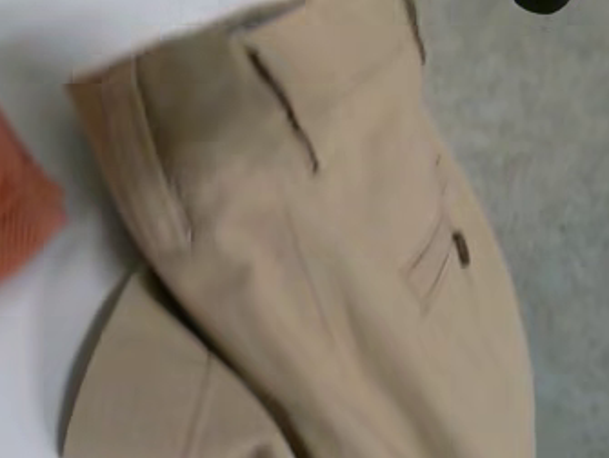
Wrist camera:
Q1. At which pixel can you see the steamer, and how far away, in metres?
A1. No steamer visible

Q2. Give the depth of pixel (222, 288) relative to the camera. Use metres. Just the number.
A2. 0.21

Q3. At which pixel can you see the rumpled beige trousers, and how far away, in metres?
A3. (328, 320), 0.23 meters

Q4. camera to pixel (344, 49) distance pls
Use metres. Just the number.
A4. 0.28

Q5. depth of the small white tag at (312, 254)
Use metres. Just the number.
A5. Not visible

